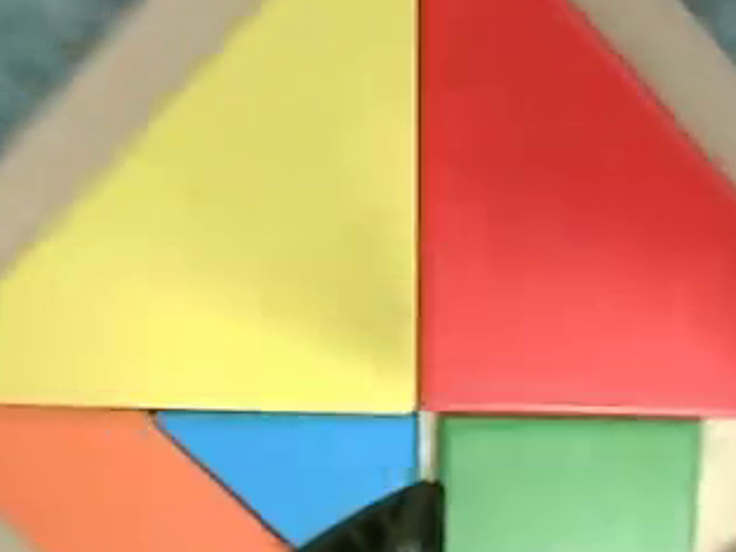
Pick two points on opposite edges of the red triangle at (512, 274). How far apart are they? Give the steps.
Actual size ≈ 4.4 cm
Edges: (421, 355), (680, 127)
Size in the image = √((680 − 421)² + (355 − 127)²) = 345 px
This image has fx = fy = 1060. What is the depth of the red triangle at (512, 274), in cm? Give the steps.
Distance = focal length × actual size / size in the image = 1060 × 4.4 / 345 = 13.5 cm
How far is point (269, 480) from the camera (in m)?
0.143
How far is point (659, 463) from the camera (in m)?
0.142
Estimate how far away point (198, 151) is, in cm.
13.1
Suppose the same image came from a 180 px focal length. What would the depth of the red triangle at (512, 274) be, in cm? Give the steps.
Distance = focal length × actual size / size in the image = 180 × 4.4 / 345 = 2.3 cm
